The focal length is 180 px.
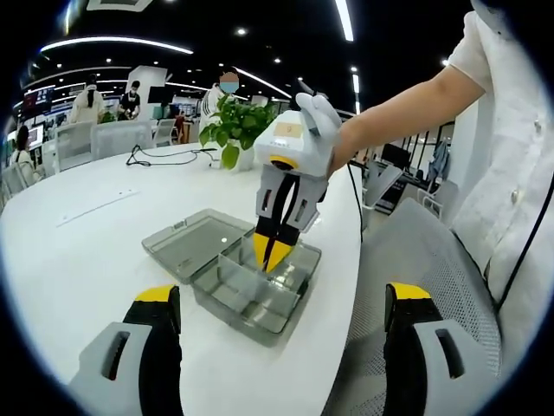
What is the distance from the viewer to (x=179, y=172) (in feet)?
1.946

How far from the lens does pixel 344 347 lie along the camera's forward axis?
16.4 centimetres

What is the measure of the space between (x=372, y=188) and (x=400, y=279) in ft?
4.464

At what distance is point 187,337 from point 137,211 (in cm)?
31.7

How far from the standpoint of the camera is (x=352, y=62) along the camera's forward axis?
2.898 metres

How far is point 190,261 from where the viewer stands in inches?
8.52

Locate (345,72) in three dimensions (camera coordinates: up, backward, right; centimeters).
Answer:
(330.3, -337.6, 159.6)

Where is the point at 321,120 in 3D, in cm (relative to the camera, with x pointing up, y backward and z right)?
(7.3, -13.9, 3.4)

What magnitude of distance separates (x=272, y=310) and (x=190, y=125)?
16.258 feet

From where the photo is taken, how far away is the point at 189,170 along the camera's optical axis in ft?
2.051

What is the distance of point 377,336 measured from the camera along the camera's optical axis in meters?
0.167

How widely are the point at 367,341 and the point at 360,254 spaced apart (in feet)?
0.734

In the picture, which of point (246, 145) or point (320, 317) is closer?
point (320, 317)

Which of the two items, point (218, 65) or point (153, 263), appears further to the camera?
point (218, 65)

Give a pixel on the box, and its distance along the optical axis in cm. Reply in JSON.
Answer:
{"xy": [208, 295], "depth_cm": 16.2}

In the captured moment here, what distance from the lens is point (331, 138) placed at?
149mm

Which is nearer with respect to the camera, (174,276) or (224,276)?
(174,276)

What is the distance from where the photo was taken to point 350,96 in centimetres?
442.3
